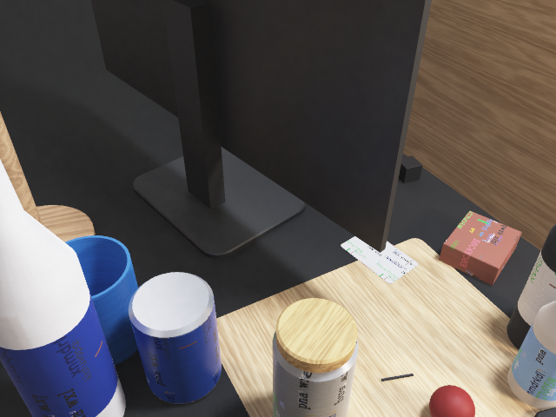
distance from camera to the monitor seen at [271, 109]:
545 mm
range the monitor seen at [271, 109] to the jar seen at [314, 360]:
280 mm
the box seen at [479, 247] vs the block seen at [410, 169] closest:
the box
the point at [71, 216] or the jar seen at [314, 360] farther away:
the point at [71, 216]
